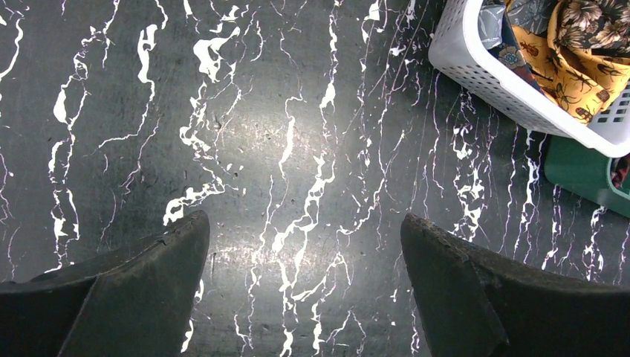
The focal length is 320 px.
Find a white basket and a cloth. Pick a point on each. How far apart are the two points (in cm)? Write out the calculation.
White basket: pixel (460, 57), depth ≈ 30.9 cm
Cloth: pixel (580, 77), depth ≈ 32.5 cm
Gap across the image ≈ 13.3 cm
Depth gap = 32.5 − 30.9 = 1.6 cm
Total distance = √(gap across the image² + depth gap²) = √(13.3² + 1.6²) = 13.4 cm
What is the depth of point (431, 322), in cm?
11.2
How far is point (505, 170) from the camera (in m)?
0.429
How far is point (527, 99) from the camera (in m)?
0.293
